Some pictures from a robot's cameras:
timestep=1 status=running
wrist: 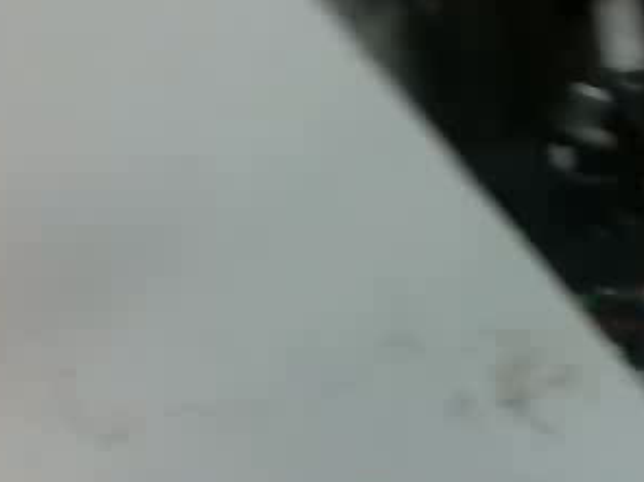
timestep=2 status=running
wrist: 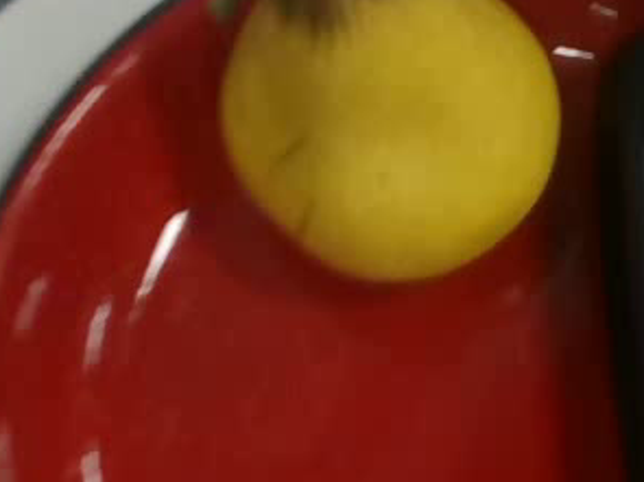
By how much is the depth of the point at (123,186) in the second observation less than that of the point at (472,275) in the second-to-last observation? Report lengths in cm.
14.4 cm.
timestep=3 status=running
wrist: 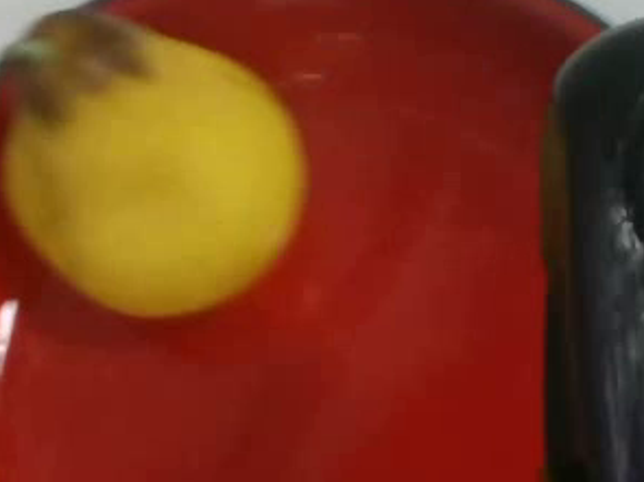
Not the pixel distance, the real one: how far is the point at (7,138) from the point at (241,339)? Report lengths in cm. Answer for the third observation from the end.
Approximately 9.8 cm.
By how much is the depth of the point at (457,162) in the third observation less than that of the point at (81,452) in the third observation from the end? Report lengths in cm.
8.8 cm.
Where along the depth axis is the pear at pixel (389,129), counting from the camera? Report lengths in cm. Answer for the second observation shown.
Approximately 24.9 cm.
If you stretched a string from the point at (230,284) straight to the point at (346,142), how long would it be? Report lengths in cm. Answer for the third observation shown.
Approximately 5.8 cm.
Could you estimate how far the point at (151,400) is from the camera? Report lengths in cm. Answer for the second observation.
Approximately 29.3 cm.
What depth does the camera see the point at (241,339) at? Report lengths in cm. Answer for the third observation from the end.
Approximately 44.2 cm.
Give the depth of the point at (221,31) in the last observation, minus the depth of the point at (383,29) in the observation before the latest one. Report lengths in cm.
10.8 cm.
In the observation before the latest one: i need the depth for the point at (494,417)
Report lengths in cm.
Approximately 28.5 cm.
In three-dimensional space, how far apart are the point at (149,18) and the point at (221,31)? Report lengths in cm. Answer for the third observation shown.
Approximately 1.8 cm.
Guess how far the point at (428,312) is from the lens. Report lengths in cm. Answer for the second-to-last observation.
Approximately 29.3 cm.
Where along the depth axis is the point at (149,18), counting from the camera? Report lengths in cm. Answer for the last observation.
Approximately 35.2 cm.
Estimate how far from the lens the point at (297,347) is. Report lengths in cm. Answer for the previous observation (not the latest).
Approximately 29.4 cm.
